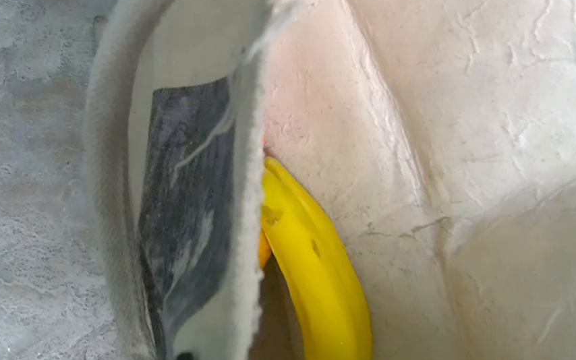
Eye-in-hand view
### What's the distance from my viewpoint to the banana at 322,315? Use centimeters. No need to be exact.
26cm

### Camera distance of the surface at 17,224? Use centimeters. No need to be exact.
27cm

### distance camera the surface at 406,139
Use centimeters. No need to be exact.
28cm

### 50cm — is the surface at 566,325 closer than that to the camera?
yes

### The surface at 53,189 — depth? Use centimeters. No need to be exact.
29cm

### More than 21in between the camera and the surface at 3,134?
no

